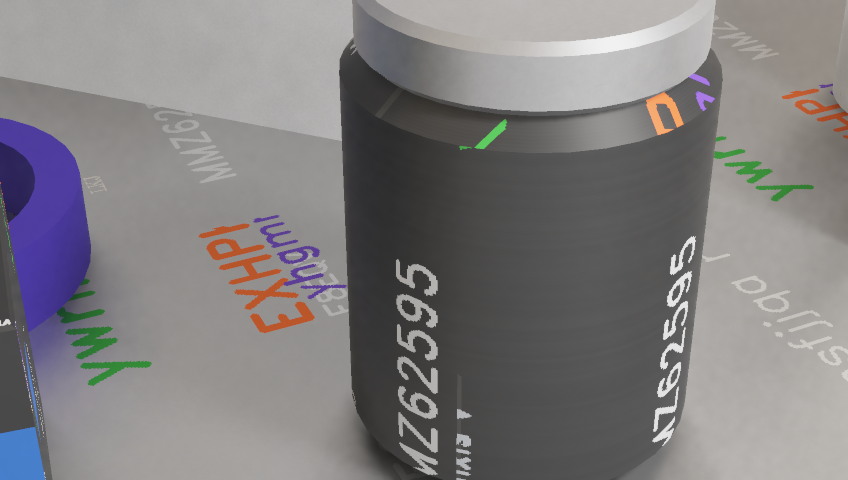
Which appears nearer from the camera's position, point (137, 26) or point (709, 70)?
point (709, 70)

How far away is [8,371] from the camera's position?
250mm

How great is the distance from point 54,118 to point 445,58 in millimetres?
247

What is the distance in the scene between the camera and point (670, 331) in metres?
0.299

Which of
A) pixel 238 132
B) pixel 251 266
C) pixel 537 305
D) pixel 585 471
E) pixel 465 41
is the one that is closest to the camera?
pixel 465 41

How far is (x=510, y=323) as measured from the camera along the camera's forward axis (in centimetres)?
28.2

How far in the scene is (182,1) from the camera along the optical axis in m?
0.453

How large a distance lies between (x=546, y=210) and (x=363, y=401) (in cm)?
7.8

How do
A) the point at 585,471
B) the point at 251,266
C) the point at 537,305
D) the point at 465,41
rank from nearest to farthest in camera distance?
the point at 465,41, the point at 537,305, the point at 585,471, the point at 251,266

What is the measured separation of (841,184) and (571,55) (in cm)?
20.4

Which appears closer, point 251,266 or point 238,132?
point 251,266

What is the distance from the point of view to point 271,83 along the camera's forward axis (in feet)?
1.496

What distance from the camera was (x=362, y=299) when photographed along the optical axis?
12.00 inches

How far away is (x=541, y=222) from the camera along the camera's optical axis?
0.269 meters

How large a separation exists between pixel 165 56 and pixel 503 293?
22.6 cm

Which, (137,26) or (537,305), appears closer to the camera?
(537,305)

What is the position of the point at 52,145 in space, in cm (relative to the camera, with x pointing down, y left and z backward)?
(-2.7, 10.7, -40.4)

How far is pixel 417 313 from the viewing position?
290 mm

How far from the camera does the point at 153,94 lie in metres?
0.477

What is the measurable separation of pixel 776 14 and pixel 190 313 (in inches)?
11.08

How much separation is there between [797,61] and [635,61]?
26.8 cm

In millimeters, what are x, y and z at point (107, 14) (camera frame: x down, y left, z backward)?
(-75, 105, -468)

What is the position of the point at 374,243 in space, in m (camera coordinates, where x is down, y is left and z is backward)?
(0.001, 0.010, -0.291)
